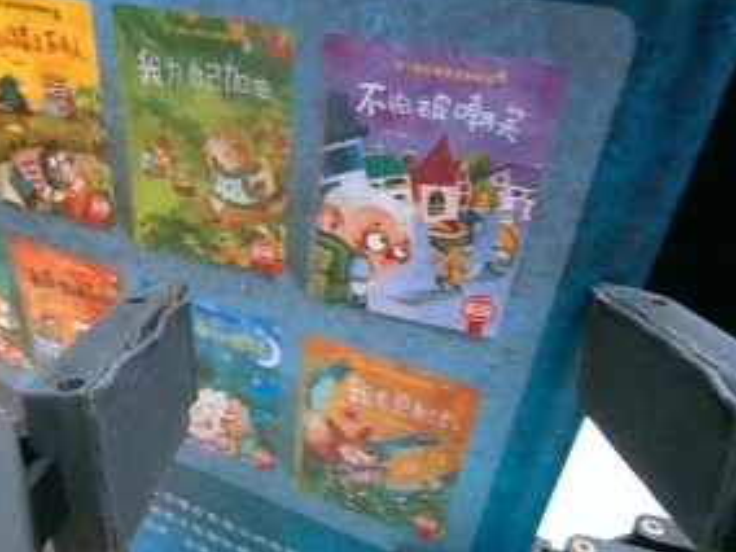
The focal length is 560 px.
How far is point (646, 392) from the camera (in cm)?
7.9
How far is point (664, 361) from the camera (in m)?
0.075
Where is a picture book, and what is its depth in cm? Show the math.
Pixel: (206, 66)
Edge pixels: (193, 254), (205, 16)
Apparent size = sqrt((205 - 193)^2 + (254 - 16)^2) = 238 px
Actual size: about 5.4 cm
Depth = focal length * actual size / apparent size = 560 * 5.4 / 238 = 12.7 cm
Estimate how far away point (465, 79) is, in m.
0.103
